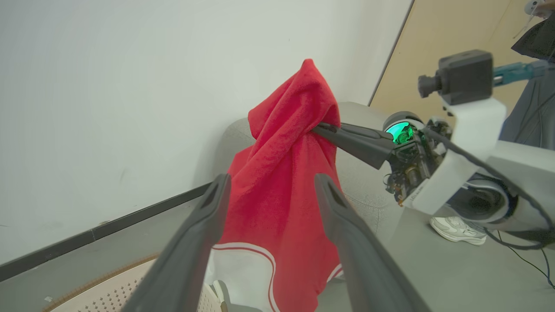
* **the spot at [190, 80] z distance from camera (millimetres):** 582
* **which farther the spot at [175, 61] or the spot at [363, 13]:** spot at [363, 13]
* **the spot at [79, 179] distance from lens (millimetres):** 490
* **3D distance between the spot at [175, 61] and the spot at [363, 13] (millimetres):** 1040
* **lens-to-spot at [119, 276] distance (millimetres):** 395
* **distance between the spot at [174, 203] and the spot at [79, 179] (millimetres):** 307
